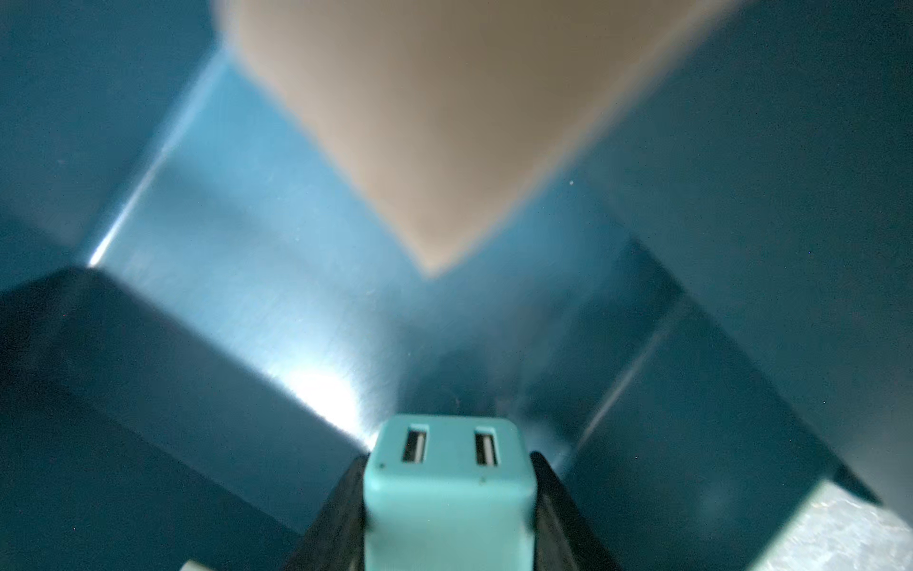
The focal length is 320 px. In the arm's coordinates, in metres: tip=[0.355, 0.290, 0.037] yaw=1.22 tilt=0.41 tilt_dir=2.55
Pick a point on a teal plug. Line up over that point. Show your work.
Teal plug: at (448, 470)
Going straight down, the gripper lands at: (448, 466)
Offset right in the picture ≈ -0.002 m
Offset up in the picture ≈ 0.015 m
Picture right, in the arm's axes = (cos(yaw), sin(yaw)) = (cos(1.22), sin(1.22)) = (0.344, 0.939)
Picture up, in the arm's axes = (-sin(yaw), cos(yaw)) = (-0.939, 0.344)
Move = offset right * picture right + offset up * picture up = -0.002 * (0.344, 0.939) + 0.015 * (-0.939, 0.344) = (-0.015, 0.003) m
New position = tip + move = (0.355, 0.290) + (-0.015, 0.003) = (0.340, 0.293) m
Distance to move = sqrt((-0.015)^2 + 0.003^2) = 0.015 m
Lined up to begin with (within 0.02 m)? 0.015 < 0.02, so yes
